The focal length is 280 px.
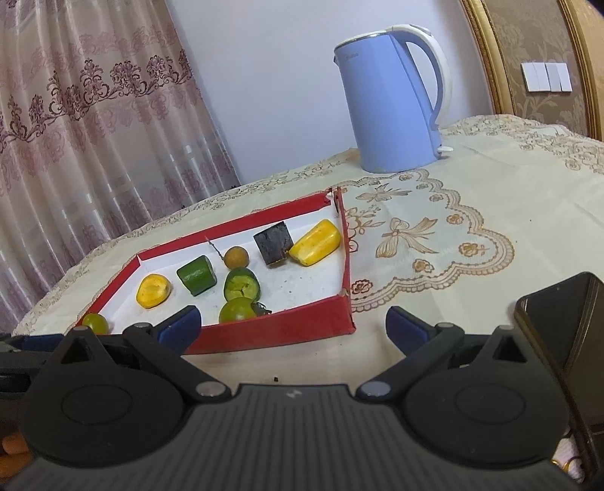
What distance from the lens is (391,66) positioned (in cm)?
35.0

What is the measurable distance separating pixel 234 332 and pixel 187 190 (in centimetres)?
122.8

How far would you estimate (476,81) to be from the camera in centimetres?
68.7

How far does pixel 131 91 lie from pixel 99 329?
46.04 inches

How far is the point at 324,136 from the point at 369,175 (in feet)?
2.592

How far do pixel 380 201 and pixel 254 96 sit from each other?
3.552 feet

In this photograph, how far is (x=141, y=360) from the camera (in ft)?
0.223

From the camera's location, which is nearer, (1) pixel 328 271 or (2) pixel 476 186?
(1) pixel 328 271

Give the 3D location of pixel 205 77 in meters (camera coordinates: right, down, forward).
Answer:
(-0.445, -0.820, 1.206)

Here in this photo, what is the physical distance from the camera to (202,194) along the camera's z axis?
4.417ft

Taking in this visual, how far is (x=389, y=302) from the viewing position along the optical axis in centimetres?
18.9

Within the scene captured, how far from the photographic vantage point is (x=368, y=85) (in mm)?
379

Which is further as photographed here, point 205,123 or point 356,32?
point 205,123

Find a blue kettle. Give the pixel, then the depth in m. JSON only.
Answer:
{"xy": [393, 102], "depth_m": 0.376}

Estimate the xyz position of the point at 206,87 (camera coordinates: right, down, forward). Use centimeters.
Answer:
(-44.2, -77.6, 123.6)

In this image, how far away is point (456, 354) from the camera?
73 millimetres

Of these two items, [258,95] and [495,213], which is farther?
[258,95]

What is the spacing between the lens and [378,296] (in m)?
0.199
